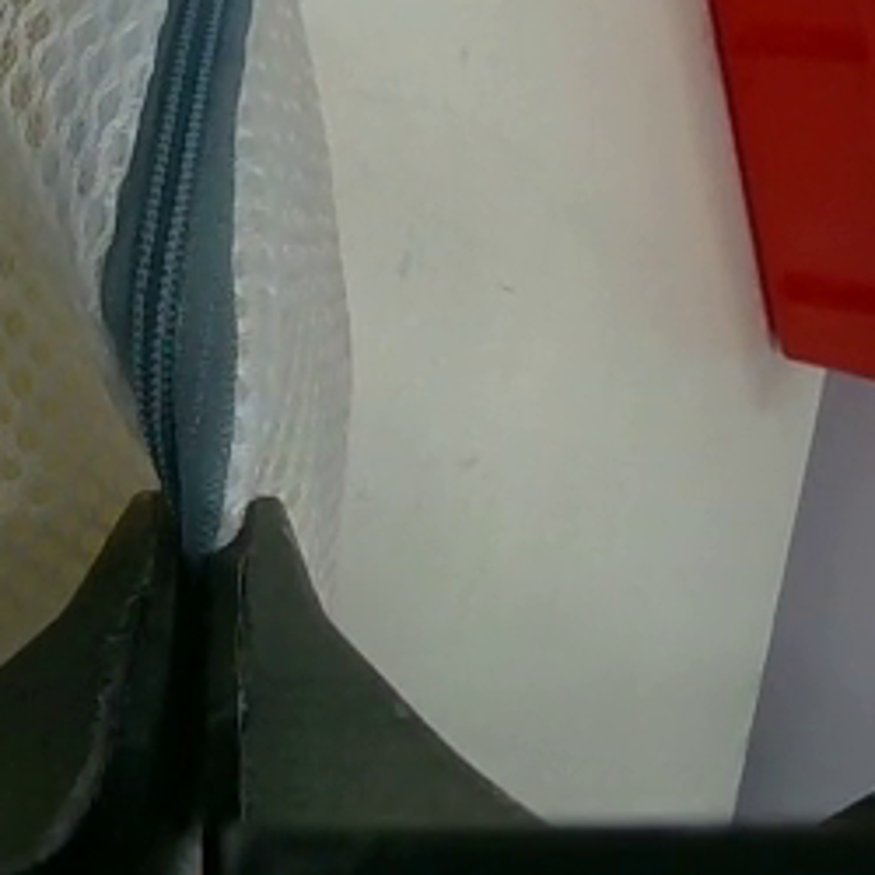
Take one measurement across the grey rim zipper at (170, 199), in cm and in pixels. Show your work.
True size ~ 1.2 cm
Endpoints: (119, 196), (234, 204)
Size in pixels = sqrt((234 - 119)**2 + (204 - 196)**2) = 115 px
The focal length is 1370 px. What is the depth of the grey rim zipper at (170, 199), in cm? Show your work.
Depth = focal length * true size / size in pixels = 1370 * 1.2 / 115 = 14.3 cm
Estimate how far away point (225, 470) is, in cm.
13.1
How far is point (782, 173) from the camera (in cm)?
58.1
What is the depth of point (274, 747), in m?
0.083
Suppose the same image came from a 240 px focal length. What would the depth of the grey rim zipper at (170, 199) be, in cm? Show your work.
Depth = focal length * true size / size in pixels = 240 * 1.2 / 115 = 2.5 cm
